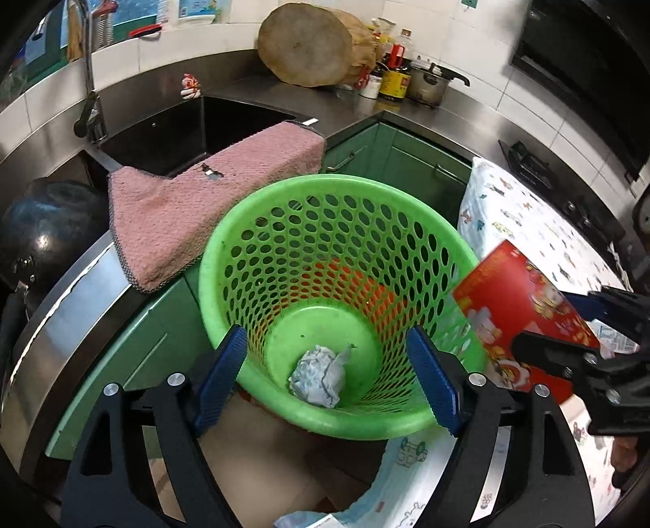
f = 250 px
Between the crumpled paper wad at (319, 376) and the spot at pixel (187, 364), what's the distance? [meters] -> 0.215m
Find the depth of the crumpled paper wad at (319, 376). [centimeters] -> 32.5cm
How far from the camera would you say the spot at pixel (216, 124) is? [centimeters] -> 55.5cm
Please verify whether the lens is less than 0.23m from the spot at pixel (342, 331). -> no
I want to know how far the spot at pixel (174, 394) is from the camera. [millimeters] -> 60mm
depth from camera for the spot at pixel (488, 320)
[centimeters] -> 11.9cm
